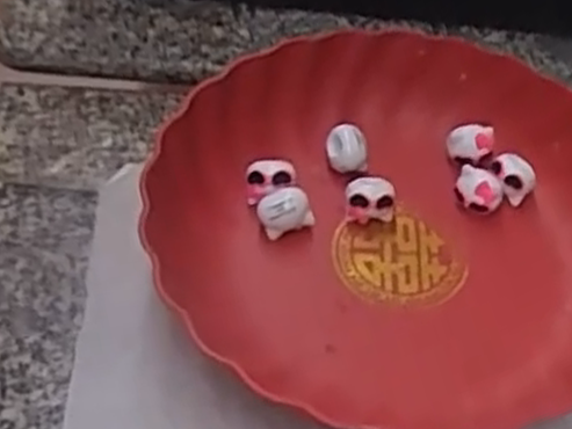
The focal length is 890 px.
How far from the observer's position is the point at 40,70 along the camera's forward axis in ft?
1.80

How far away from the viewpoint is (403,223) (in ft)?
1.54

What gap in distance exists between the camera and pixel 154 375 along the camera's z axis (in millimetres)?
406

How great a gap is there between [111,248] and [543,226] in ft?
0.74

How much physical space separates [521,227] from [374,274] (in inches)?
3.50

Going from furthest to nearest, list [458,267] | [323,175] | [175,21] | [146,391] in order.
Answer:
[175,21]
[323,175]
[458,267]
[146,391]

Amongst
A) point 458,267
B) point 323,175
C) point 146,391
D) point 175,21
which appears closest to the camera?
point 146,391

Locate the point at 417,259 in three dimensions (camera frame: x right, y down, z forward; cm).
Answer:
(6.8, 2.3, 45.6)

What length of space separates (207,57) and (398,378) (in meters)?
0.25

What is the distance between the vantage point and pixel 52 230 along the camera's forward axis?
1.524ft

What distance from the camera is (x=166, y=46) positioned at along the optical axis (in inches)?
21.71

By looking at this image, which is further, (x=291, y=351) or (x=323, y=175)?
(x=323, y=175)

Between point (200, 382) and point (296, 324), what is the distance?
0.178ft

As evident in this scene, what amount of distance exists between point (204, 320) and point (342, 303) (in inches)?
2.76

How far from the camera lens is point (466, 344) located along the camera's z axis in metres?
0.42

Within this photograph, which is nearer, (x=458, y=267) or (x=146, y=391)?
(x=146, y=391)

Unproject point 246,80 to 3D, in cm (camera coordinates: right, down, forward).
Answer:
(-2.0, -7.1, 48.2)

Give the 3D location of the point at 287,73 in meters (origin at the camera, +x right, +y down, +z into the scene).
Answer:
(0.001, -0.077, 0.493)

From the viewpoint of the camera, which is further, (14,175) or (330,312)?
(14,175)

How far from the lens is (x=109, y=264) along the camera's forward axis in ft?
1.46

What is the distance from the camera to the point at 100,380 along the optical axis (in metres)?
0.40

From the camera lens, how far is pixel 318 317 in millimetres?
433

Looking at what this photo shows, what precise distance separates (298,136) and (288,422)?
6.58 inches
